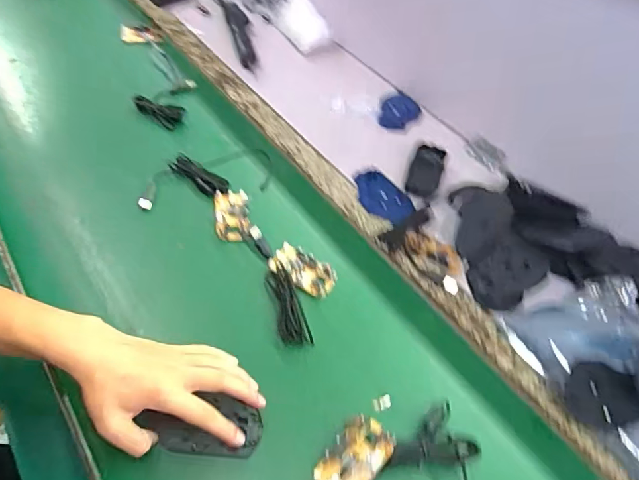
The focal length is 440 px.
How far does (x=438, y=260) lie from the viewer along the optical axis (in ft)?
1.957

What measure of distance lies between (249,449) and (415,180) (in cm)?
45.2

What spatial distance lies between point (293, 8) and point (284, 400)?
0.823 meters

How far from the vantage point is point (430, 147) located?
2.422 ft

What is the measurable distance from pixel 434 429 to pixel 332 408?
0.103 m

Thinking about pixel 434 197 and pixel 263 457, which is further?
pixel 434 197

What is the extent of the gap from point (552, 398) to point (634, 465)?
85 mm

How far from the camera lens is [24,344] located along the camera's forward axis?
378mm

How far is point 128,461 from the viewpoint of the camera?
407 mm

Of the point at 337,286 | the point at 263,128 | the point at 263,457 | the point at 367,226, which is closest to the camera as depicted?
the point at 263,457

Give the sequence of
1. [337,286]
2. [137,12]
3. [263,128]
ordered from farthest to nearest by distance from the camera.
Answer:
1. [137,12]
2. [263,128]
3. [337,286]

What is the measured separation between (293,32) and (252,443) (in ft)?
2.762

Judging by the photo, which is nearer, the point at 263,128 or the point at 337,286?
the point at 337,286

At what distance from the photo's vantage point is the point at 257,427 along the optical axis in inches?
17.31

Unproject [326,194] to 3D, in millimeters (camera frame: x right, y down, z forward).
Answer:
(9, -67, 658)

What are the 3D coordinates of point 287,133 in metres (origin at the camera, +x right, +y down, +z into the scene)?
(-0.055, -0.177, 0.736)

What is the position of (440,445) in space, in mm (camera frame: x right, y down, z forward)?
(118, 202, 450)

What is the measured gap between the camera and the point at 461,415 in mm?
470

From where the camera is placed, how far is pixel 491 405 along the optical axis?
0.485 m

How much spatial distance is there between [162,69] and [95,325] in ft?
1.895

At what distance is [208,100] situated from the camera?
77.0 cm

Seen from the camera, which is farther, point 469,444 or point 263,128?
point 263,128

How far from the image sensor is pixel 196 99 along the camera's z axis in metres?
0.773
